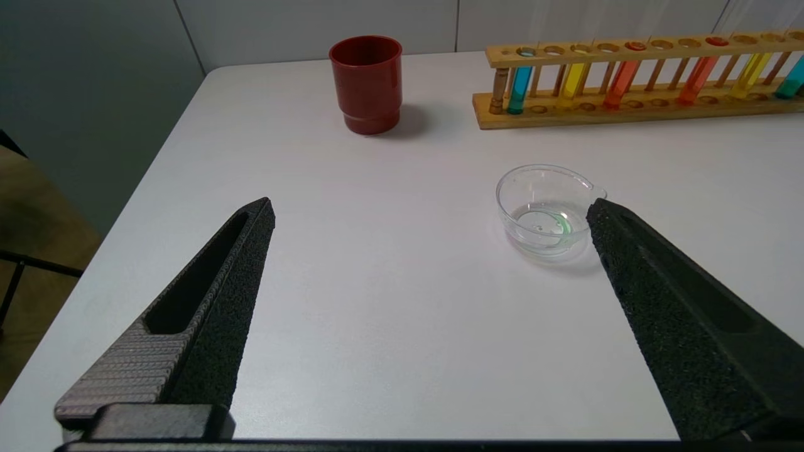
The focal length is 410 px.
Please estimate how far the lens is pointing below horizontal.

48 deg

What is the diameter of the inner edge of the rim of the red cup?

75 millimeters

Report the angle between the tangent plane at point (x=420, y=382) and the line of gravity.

90 deg

